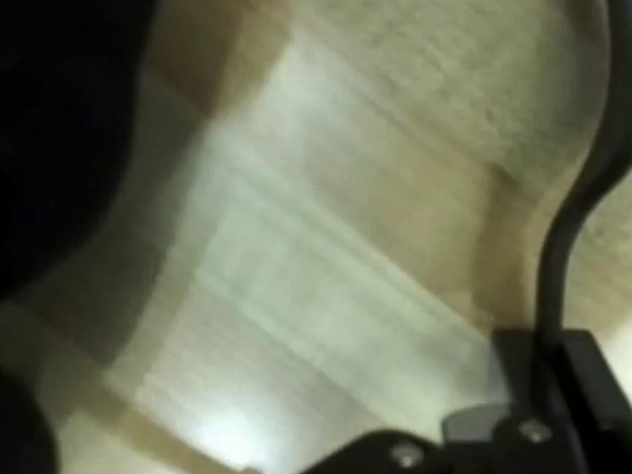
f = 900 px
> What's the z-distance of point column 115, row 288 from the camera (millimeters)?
About 173 mm.
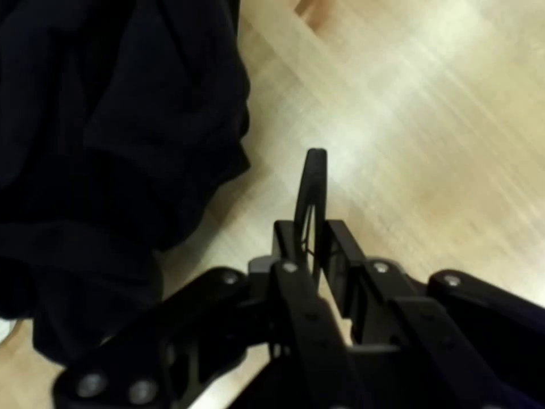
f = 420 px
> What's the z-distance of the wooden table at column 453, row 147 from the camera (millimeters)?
About 270 mm.
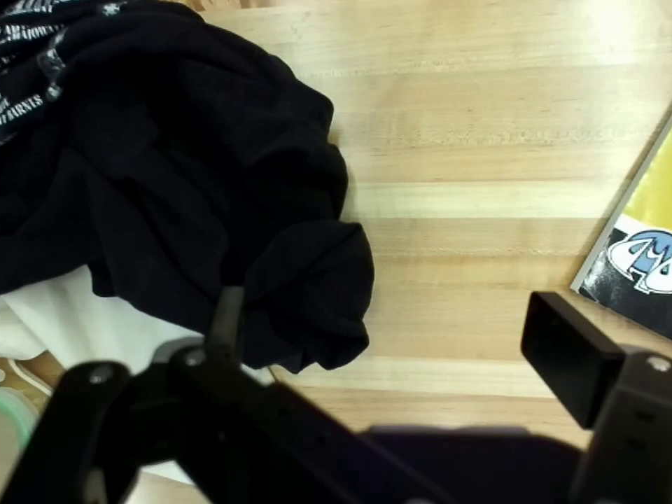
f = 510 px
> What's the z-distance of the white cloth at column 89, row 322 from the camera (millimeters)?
About 381 mm.
